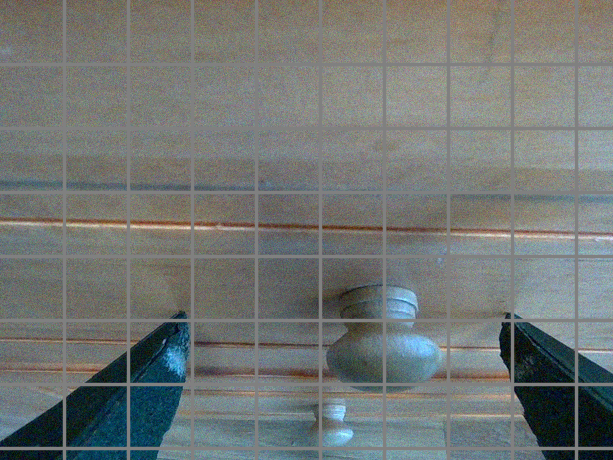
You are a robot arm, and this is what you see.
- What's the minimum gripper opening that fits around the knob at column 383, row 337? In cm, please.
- Approx. 1.9 cm
